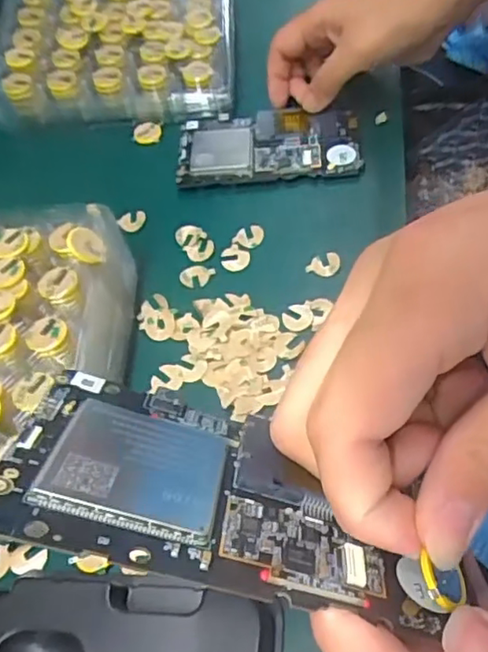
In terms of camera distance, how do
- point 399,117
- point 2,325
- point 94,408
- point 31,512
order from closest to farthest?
point 31,512 → point 94,408 → point 2,325 → point 399,117

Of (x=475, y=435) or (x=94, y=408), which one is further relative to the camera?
(x=94, y=408)

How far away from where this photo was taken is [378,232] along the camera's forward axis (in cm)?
39.3

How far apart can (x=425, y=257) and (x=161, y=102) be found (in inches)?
14.87

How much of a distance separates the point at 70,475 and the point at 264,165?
1.063ft

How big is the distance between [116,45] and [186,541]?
1.456 ft

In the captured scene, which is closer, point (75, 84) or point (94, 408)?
point (94, 408)

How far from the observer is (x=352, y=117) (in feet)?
1.466

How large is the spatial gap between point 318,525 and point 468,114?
59.3 centimetres

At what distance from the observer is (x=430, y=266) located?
0.443 feet

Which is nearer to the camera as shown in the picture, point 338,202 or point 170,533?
point 170,533

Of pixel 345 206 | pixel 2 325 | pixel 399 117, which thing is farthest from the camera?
pixel 399 117

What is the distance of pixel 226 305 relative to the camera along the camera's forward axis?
0.368m

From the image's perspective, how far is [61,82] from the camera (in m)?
0.483

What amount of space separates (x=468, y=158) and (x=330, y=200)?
10.67 inches

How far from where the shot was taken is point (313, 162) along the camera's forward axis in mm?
429

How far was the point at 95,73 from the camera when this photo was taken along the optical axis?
0.478 metres

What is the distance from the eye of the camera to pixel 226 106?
47.1cm

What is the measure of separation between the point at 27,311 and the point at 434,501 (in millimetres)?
246

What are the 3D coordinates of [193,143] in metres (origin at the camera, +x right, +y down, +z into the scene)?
(-0.030, -0.121, 0.454)

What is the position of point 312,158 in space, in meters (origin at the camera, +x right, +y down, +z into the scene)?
(0.051, -0.110, 0.431)

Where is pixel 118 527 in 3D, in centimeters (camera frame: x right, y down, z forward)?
(-2.8, 4.7, 14.0)

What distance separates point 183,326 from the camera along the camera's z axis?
0.369m
